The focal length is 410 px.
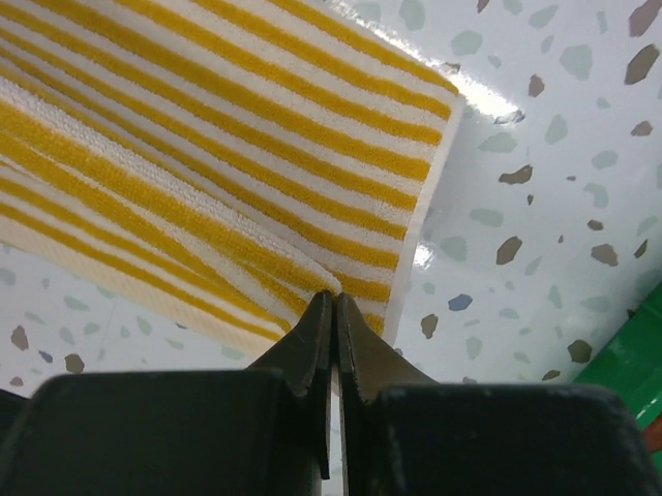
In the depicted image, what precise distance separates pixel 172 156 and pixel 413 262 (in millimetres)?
153

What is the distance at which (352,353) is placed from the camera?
8.9cm

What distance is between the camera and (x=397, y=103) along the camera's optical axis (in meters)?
0.21

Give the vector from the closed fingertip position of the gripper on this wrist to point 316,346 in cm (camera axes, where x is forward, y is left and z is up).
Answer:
(-5.6, 0.4, -0.3)

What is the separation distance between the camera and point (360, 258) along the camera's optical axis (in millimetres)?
213

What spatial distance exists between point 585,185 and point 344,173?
0.14 m

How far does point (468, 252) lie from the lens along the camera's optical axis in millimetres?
256

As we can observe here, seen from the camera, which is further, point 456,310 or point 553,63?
point 456,310

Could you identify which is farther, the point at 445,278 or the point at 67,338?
the point at 67,338

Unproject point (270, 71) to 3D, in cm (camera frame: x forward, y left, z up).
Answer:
(21.1, 3.6, 9.5)

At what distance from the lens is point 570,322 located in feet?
0.90

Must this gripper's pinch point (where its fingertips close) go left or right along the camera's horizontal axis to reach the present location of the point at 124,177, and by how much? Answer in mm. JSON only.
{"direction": "left", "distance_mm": 76}

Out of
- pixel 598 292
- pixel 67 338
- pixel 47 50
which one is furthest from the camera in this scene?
pixel 67 338

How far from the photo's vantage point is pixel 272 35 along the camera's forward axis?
0.679ft

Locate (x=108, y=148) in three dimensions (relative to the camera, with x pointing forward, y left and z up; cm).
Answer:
(14.4, 8.3, 3.8)

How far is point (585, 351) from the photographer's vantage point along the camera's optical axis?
0.926ft

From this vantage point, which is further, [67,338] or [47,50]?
[67,338]

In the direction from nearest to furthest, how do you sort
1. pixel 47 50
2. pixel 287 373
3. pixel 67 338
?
pixel 287 373
pixel 47 50
pixel 67 338

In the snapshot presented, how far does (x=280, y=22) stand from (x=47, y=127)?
122mm

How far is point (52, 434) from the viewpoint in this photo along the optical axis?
1.21 inches

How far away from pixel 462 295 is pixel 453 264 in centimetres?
2.4

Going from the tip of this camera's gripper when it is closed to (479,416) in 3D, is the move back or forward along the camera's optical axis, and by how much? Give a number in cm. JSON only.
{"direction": "back", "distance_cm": 11.8}

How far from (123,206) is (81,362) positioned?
20.5 centimetres

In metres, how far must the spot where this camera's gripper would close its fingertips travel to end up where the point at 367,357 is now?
0.06

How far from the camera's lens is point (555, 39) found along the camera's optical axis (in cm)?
20.8

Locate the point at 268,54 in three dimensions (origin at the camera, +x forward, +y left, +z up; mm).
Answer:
(209, 37, 104)

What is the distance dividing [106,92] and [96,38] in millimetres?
27
